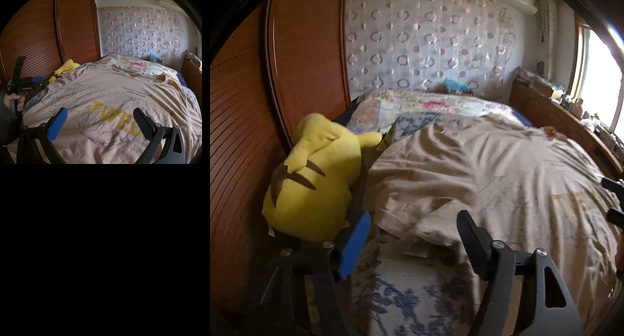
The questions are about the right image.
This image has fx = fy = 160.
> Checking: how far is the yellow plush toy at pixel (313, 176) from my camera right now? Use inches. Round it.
Depth: 13 in.
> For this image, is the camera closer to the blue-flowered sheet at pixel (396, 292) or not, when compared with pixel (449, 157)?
yep
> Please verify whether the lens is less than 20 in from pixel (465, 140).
yep
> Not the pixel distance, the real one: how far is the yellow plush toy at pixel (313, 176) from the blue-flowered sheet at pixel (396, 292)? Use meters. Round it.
Around 0.33 m, point to point.
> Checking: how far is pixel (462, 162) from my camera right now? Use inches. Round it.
About 8 in.
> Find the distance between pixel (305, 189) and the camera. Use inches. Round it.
Around 11 in.
